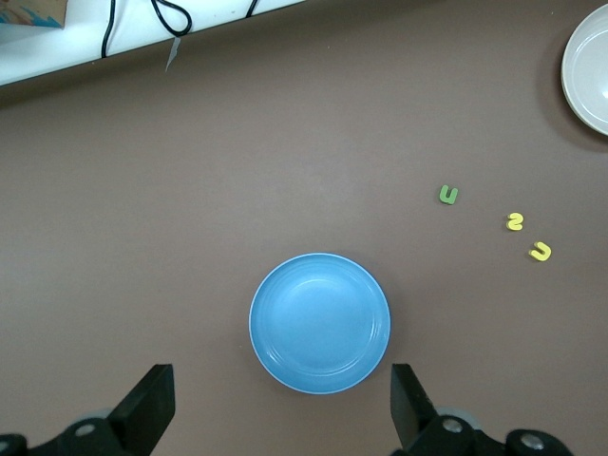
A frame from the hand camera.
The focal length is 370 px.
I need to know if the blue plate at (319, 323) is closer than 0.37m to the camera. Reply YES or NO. NO
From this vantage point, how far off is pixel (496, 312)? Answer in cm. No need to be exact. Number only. 53
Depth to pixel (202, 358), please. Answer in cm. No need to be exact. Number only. 55
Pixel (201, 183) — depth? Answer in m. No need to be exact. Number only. 0.55
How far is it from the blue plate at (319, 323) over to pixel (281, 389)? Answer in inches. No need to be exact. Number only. 4
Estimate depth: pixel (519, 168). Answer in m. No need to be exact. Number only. 0.53
